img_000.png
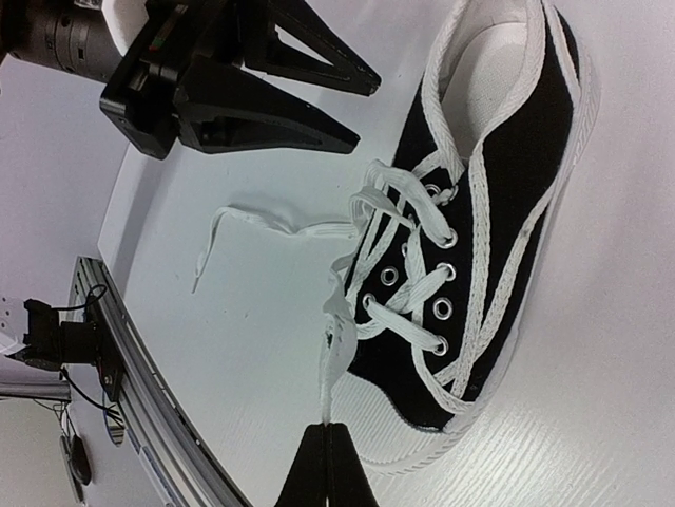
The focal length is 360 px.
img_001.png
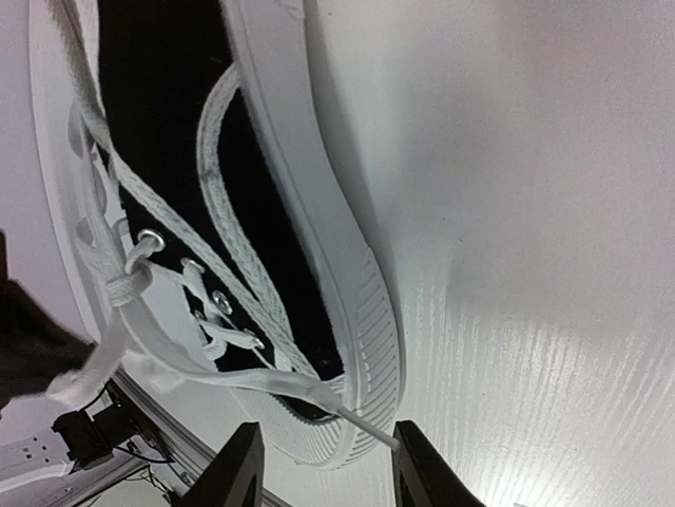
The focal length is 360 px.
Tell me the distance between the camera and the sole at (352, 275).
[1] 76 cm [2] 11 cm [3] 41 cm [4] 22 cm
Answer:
[2] 11 cm
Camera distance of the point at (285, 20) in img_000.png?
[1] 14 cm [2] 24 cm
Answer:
[1] 14 cm
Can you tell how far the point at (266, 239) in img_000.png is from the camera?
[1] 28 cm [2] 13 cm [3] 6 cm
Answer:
[1] 28 cm
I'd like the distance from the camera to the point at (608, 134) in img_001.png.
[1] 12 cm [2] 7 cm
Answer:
[2] 7 cm
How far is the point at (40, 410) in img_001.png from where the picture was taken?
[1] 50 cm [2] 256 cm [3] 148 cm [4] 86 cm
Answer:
[1] 50 cm
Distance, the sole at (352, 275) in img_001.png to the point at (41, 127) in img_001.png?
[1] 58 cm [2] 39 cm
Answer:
[1] 58 cm
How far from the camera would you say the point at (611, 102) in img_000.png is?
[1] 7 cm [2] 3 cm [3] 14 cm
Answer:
[3] 14 cm
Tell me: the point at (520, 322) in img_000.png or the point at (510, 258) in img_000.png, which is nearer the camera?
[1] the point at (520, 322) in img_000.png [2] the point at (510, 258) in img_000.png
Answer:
[2] the point at (510, 258) in img_000.png
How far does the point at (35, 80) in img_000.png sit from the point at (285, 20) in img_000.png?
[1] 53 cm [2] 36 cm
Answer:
[1] 53 cm
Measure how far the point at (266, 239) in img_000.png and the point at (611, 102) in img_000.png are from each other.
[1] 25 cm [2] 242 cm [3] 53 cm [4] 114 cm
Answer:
[1] 25 cm
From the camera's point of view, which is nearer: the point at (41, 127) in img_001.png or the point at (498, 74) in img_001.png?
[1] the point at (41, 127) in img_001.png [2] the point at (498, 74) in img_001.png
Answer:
[2] the point at (498, 74) in img_001.png
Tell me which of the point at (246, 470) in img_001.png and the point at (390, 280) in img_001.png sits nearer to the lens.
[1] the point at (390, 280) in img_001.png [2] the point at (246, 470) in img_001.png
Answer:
[2] the point at (246, 470) in img_001.png
